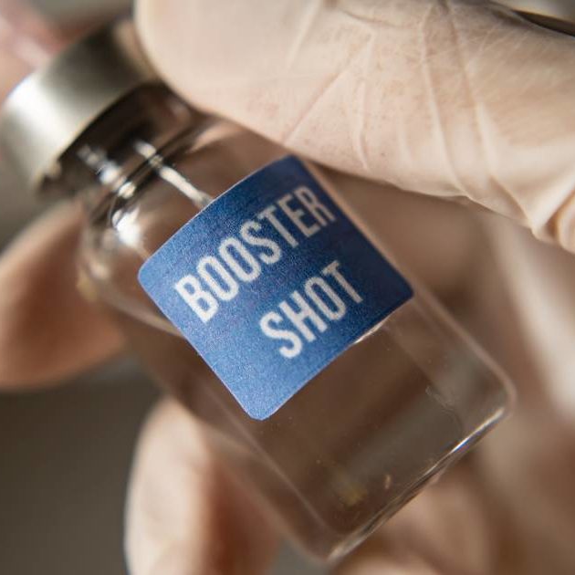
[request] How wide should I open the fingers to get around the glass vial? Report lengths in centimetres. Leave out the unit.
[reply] 2.5
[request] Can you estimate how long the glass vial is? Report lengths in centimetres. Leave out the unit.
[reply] 5.6
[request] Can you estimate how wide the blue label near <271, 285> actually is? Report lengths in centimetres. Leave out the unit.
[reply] 2.0
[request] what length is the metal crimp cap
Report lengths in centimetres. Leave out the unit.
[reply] 1.8
